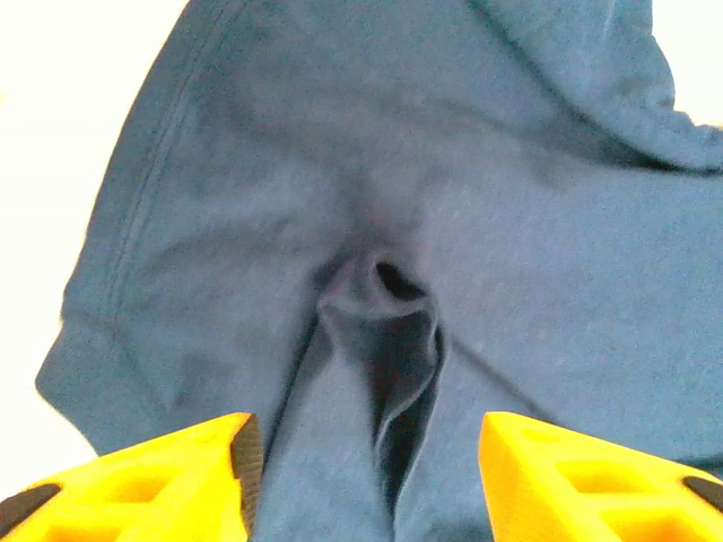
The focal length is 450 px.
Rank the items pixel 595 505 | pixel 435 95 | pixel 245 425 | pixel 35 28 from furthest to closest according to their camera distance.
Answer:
pixel 435 95 → pixel 35 28 → pixel 245 425 → pixel 595 505

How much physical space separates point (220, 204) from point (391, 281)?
2.66 inches

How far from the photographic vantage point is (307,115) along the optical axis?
6.05 inches

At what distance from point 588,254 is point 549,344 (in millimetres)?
42

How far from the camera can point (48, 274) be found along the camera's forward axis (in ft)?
0.45

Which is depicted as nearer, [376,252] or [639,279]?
[376,252]

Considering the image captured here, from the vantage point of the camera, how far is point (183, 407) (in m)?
0.15

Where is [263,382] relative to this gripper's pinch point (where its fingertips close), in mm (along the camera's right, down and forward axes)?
(-37, 6, 67)

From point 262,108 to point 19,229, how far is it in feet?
0.27

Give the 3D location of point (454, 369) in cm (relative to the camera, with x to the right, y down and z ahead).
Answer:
(3.7, 4.0, 17.9)

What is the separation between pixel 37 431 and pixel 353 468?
10.8cm

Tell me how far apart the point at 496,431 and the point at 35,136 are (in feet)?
0.49

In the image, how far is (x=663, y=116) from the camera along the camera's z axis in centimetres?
19.2

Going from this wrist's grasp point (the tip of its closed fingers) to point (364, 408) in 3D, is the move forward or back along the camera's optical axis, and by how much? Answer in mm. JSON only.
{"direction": "forward", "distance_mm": 74}

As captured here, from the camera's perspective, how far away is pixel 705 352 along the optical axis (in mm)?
215

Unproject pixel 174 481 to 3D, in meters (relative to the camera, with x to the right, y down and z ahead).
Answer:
(-0.028, 0.031, 0.065)

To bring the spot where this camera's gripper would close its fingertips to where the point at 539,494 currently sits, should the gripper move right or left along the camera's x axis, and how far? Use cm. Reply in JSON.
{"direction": "right", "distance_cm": 2.4}

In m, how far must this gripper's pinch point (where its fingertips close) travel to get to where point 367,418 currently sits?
0.08

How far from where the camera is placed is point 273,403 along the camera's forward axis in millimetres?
163

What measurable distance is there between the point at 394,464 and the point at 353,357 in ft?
0.16

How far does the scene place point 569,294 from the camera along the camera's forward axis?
19.0 cm

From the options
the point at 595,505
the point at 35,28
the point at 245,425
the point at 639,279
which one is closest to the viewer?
the point at 595,505

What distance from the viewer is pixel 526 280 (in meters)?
0.18

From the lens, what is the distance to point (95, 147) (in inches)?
5.38

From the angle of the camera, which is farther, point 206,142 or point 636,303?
point 636,303

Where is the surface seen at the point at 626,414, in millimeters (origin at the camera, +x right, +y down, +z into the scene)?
(124, 68, 206)

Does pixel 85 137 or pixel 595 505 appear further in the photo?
pixel 85 137
